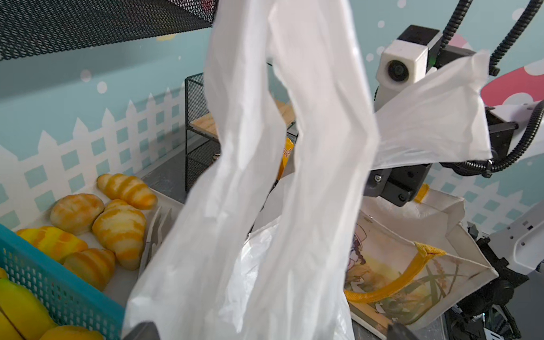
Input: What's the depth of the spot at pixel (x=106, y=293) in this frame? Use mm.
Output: 398
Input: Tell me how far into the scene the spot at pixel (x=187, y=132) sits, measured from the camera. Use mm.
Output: 546
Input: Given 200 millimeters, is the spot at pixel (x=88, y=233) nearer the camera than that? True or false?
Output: False
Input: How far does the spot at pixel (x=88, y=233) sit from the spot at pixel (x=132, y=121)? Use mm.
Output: 249
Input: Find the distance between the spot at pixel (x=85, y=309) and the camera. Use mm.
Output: 298
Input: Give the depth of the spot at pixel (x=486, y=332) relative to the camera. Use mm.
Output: 509
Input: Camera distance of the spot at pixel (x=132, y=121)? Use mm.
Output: 601
